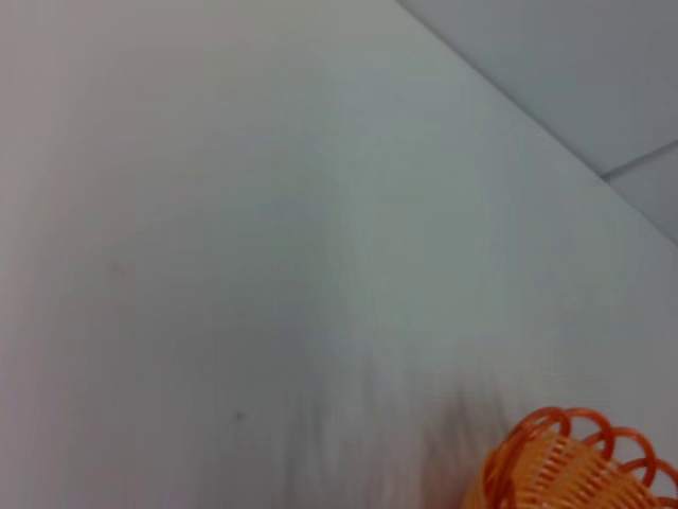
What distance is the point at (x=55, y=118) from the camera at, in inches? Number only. 7.6
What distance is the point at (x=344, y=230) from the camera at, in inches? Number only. 10.8
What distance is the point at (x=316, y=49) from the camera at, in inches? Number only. 12.4
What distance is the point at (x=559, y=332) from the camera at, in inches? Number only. 15.6
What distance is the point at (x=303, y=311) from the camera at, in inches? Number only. 9.4
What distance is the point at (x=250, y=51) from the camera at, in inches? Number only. 10.8
